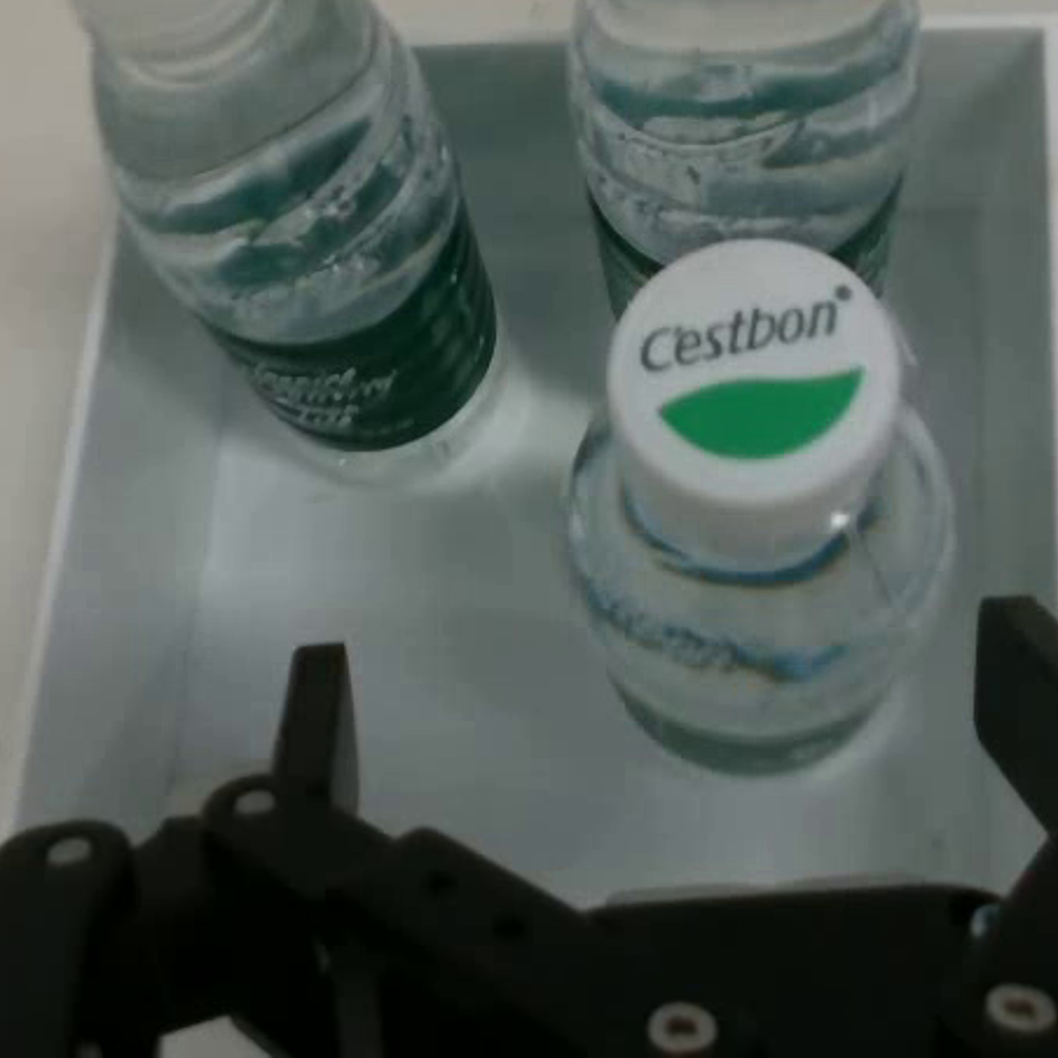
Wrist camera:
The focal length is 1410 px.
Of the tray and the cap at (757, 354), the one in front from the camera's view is the cap.
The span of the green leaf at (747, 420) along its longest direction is 2.0 centimetres.
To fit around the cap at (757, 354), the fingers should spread 3.3 centimetres.
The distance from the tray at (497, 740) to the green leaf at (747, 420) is 18.3 centimetres.
